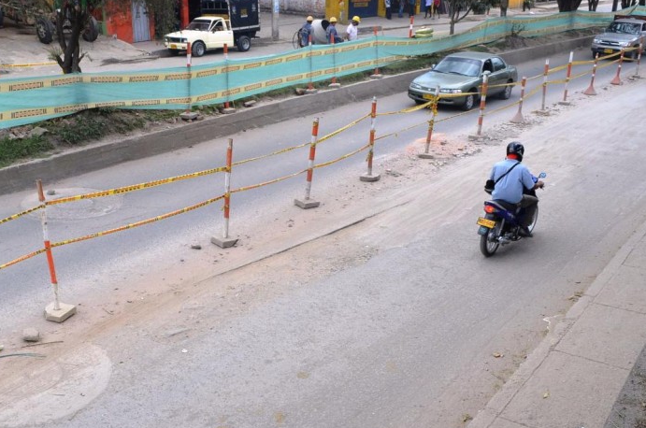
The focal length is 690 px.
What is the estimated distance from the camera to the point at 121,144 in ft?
46.2

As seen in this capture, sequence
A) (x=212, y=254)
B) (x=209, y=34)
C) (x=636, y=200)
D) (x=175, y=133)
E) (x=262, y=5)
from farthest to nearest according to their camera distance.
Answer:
1. (x=262, y=5)
2. (x=209, y=34)
3. (x=175, y=133)
4. (x=636, y=200)
5. (x=212, y=254)

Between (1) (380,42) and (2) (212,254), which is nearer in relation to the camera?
(2) (212,254)

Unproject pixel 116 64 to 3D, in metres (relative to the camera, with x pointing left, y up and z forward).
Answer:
(8.03, 5.84, 26.60)

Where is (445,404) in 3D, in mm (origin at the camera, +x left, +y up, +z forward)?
(-1117, -1747, 6446)

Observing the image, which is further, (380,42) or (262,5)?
(262,5)

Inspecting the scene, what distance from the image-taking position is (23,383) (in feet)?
20.9

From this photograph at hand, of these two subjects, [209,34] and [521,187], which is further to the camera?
[209,34]

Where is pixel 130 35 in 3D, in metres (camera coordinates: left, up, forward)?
(8.86, 8.19, 31.54)

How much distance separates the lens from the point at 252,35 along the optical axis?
32.1 metres

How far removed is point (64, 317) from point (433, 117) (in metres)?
9.67

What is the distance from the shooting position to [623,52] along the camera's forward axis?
27.9 meters

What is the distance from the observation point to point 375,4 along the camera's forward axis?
45534 mm

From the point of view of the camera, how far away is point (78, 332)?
742cm

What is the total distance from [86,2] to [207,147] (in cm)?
399

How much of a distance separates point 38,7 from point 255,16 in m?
18.0

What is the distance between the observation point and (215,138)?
16365 millimetres

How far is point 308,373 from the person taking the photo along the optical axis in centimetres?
683

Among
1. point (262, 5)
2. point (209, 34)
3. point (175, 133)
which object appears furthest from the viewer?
point (262, 5)

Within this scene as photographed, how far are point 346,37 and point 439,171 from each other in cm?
1896

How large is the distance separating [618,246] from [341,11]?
33427 mm

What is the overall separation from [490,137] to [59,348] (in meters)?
12.6

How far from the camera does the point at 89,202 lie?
1180 centimetres
